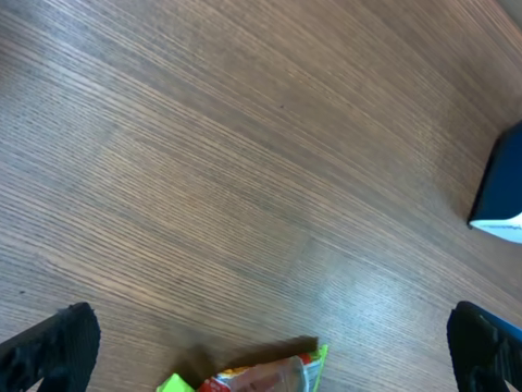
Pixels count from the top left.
Input: Left or right of the gripper: the green packet?
(a) right
(b) left
Output: (a)
Input: How far should the end effector advance along its axis to be level with the green packet?
(a) 11.3 centimetres
(b) 23.9 centimetres
(c) 5.3 centimetres
Output: (a)
Input: vertical gripper-frame offset to the green packet?
(a) down 17.0 centimetres
(b) up 17.0 centimetres
Output: (a)
